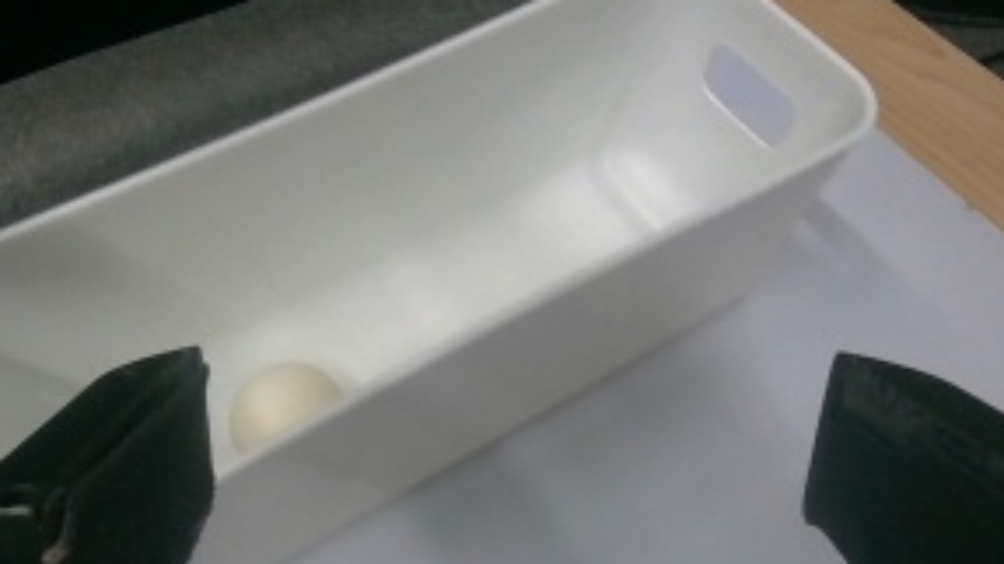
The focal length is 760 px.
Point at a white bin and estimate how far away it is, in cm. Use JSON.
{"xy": [456, 236], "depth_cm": 31.0}
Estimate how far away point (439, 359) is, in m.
0.184
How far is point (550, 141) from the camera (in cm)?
30.4
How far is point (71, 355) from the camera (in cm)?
25.2
